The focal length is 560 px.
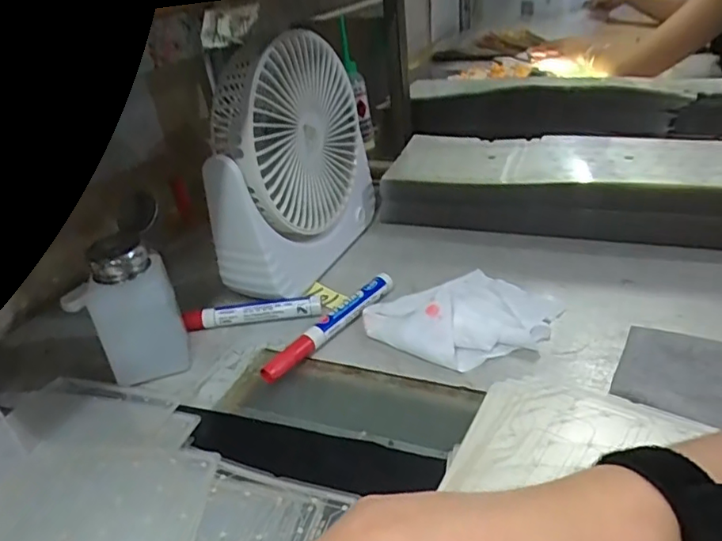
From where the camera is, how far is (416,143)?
2.064 feet

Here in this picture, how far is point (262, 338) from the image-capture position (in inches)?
17.85

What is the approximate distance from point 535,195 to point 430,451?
0.906ft

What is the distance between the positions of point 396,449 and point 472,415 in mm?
54

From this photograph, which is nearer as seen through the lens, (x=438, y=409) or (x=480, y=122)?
(x=438, y=409)

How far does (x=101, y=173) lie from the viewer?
24.03 inches

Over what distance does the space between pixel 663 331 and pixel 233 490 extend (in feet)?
0.997

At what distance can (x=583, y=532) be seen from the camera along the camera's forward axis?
19.0cm

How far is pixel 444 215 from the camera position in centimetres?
57.2

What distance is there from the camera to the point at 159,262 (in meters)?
0.420

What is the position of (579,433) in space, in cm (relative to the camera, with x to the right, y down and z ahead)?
(12.2, 9.1, 31.5)

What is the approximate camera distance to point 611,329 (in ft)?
1.349

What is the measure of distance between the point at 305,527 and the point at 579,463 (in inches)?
5.82

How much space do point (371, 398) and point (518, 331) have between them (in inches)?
4.71

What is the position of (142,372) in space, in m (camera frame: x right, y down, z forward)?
(-0.159, 0.074, 0.408)

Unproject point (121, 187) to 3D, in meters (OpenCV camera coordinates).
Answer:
(-0.265, -0.093, 0.623)

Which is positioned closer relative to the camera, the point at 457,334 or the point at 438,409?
the point at 438,409

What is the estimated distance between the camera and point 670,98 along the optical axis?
631 millimetres

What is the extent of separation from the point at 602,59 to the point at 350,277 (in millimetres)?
1096

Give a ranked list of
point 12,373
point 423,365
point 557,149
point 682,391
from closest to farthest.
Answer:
point 682,391, point 423,365, point 12,373, point 557,149

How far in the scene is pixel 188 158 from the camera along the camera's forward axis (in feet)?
2.240

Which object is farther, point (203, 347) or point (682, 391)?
point (203, 347)

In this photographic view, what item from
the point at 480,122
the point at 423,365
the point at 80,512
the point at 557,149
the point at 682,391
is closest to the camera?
the point at 80,512
